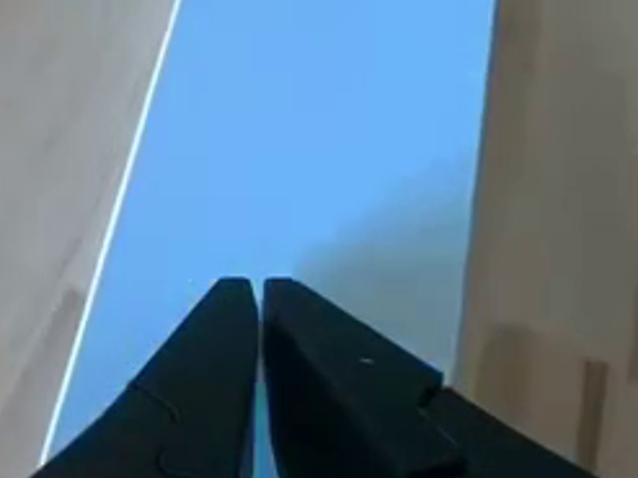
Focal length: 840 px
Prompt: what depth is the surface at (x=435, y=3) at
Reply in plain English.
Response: I'd say 13.1 cm.

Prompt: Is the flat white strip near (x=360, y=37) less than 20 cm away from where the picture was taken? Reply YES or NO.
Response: YES

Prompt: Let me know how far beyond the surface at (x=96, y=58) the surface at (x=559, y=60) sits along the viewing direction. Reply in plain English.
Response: Approximately 4.5 cm.

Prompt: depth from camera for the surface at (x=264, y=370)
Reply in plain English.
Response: That's 9.4 cm.

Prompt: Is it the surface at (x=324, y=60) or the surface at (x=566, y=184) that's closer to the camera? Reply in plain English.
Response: The closer one is the surface at (x=324, y=60).

